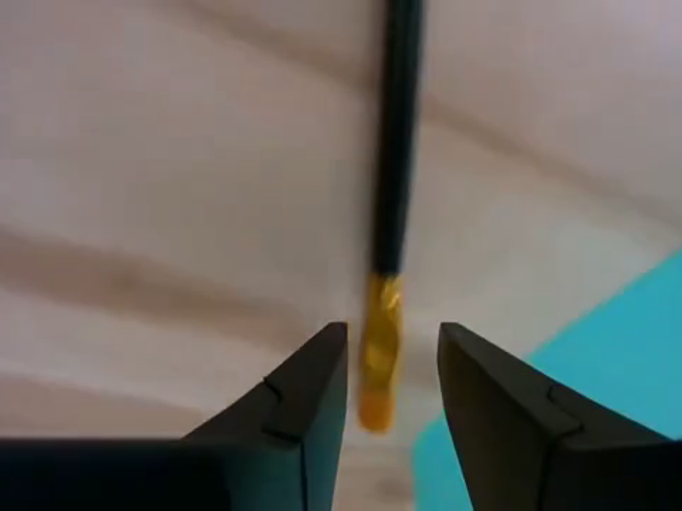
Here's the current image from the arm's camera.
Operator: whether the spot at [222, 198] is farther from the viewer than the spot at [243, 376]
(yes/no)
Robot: No.
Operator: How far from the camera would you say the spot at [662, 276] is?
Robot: 0.126 m.
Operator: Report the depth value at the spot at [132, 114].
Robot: 0.093 m.
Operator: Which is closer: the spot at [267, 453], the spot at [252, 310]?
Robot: The spot at [267, 453].
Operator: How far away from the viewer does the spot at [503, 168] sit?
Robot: 0.106 m.
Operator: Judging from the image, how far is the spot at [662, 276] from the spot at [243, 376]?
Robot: 0.122 m.
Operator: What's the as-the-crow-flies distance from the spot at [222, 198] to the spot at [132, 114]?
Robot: 0.024 m.
